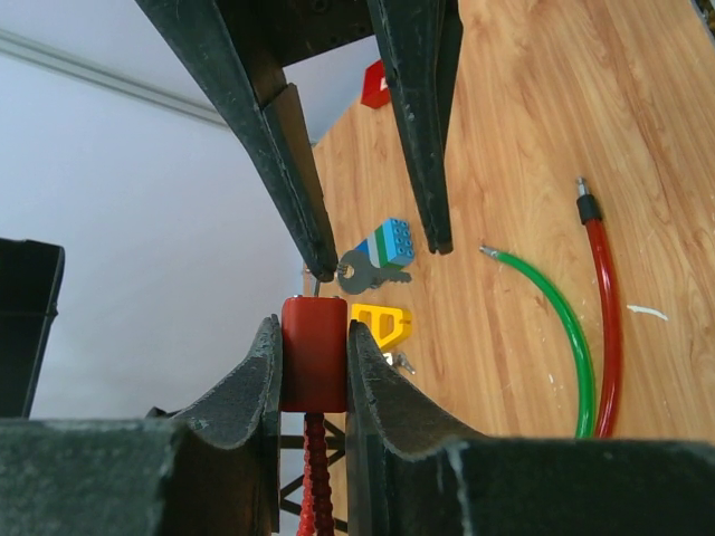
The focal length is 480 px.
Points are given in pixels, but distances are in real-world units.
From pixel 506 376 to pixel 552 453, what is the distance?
0.509 metres

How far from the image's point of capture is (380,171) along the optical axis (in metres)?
0.795

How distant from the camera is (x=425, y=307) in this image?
0.640 metres

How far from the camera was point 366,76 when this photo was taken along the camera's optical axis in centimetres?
82.9

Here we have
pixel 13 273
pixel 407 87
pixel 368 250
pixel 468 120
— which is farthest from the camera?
pixel 368 250

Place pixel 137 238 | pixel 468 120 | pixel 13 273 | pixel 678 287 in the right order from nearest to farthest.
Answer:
pixel 678 287 < pixel 13 273 < pixel 468 120 < pixel 137 238

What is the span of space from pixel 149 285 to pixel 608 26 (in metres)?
0.730

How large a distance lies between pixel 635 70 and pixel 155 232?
734 millimetres

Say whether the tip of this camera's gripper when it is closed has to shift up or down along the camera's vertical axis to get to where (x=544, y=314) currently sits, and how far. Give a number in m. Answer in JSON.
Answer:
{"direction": "down", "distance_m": 0.027}

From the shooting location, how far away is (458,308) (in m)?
0.590

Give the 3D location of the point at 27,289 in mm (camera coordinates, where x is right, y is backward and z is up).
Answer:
(-309, -428, -20)

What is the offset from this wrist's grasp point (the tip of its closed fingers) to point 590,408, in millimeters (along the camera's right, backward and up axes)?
(212, -280, -103)

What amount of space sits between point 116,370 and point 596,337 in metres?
0.663

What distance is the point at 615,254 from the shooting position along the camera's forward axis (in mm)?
444

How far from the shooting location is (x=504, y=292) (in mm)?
537

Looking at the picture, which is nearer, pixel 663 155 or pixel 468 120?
pixel 663 155

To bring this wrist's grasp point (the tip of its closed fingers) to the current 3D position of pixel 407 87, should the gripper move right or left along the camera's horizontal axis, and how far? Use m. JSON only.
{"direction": "right", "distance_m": 0.022}

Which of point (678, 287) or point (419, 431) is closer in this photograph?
point (419, 431)

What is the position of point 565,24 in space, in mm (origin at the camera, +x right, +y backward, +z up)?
(225, -539, 265)

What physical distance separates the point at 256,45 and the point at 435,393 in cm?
53.0

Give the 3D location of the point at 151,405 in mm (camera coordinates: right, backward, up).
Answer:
(-328, -741, -219)

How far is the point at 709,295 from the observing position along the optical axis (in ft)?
1.238

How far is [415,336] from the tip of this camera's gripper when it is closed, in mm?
510

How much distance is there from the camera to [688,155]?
0.409 meters

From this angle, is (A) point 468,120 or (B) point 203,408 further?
(A) point 468,120

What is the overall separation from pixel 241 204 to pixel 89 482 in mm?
967

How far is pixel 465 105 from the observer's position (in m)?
0.651
